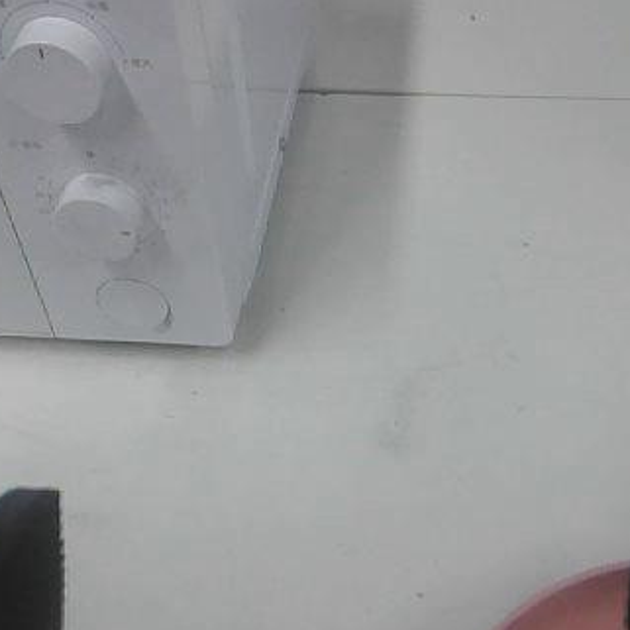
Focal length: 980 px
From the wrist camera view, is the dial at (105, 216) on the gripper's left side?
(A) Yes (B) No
(A) Yes
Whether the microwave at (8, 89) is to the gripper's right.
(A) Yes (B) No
(B) No
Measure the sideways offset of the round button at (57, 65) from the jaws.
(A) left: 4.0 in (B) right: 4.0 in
(A) left: 4.0 in
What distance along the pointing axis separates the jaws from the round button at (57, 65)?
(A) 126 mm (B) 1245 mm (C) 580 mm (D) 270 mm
(D) 270 mm
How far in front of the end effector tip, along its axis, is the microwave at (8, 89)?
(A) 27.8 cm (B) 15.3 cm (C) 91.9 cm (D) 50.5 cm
(A) 27.8 cm
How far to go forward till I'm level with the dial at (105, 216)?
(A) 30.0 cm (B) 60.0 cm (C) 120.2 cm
(A) 30.0 cm
